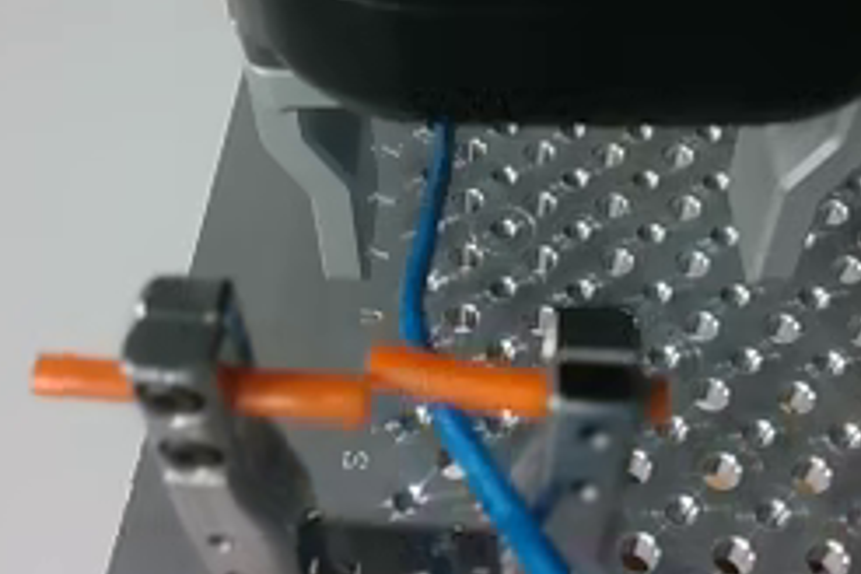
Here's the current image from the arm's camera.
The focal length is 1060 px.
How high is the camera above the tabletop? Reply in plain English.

The camera is 22.0 centimeters above the tabletop.

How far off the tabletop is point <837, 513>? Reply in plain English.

Measured up from the tabletop, point <837, 513> is at 0.0 centimeters.

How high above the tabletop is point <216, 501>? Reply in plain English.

Point <216, 501> is 15.1 centimeters above the tabletop.

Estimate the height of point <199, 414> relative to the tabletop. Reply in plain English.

Relative to the tabletop, the height of point <199, 414> is 16.3 centimeters.

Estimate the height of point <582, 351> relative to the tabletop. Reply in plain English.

Point <582, 351> is 16.8 centimeters above the tabletop.

